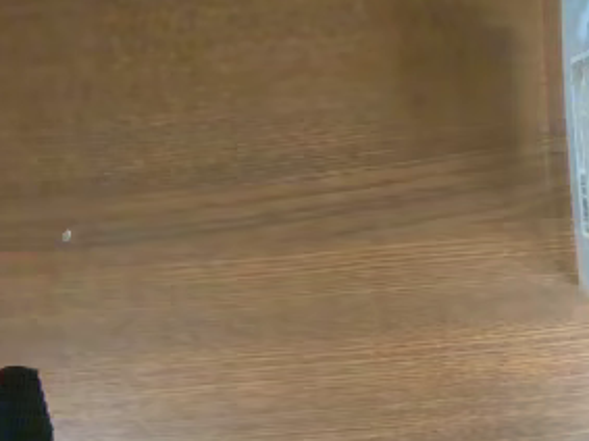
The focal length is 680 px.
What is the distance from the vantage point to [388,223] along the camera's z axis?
32.6 centimetres

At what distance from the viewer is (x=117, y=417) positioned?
35.1 centimetres

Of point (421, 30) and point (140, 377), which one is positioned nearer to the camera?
point (421, 30)

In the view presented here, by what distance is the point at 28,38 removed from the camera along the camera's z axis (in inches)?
13.17

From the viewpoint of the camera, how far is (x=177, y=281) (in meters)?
0.340

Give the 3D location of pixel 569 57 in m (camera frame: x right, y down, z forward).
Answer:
(0.126, -0.075, 0.293)

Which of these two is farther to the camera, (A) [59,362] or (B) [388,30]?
(A) [59,362]

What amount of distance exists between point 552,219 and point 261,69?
0.159 meters

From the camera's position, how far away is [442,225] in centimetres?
32.4

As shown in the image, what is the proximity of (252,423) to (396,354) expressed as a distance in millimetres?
78

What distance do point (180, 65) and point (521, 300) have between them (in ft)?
0.659

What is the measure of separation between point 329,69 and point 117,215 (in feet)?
0.408

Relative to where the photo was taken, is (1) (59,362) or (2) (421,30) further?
(1) (59,362)

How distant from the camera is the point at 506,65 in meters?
0.312

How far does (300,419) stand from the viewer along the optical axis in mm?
341

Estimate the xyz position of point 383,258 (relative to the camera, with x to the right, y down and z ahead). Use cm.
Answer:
(4.4, 1.8, 32.8)

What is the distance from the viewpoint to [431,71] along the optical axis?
0.316m

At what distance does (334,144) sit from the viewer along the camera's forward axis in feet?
1.066

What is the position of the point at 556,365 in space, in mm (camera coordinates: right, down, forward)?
(129, 71, 326)

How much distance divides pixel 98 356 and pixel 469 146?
0.679 ft

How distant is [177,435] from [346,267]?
117 mm
